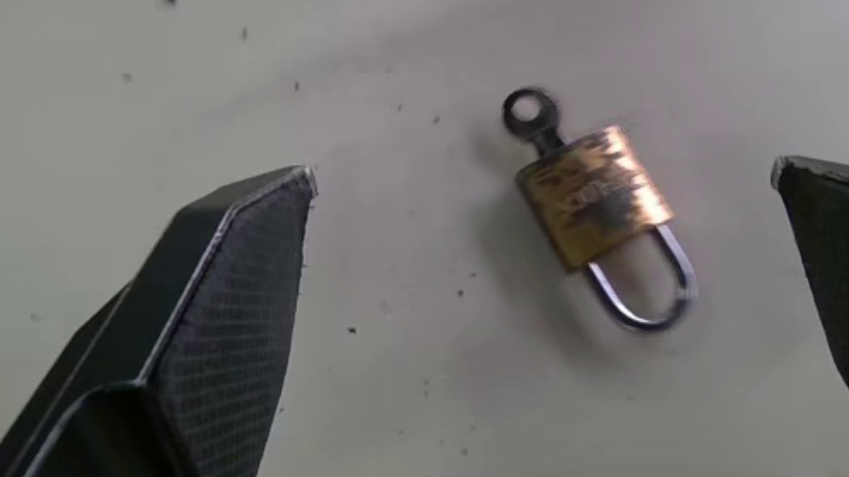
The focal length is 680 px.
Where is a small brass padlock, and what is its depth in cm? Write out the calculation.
Location: (587, 188)
Endpoints: (525, 88), (671, 325)
Apparent size = √((671 - 525)² + (325 - 88)²) = 278 px
True size ≈ 5.5 cm
Distance = focal length · true size / apparent size = 680 · 5.5 / 278 = 13.5 cm
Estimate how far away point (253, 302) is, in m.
0.08
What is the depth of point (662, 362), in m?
0.12
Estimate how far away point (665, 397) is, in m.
0.12
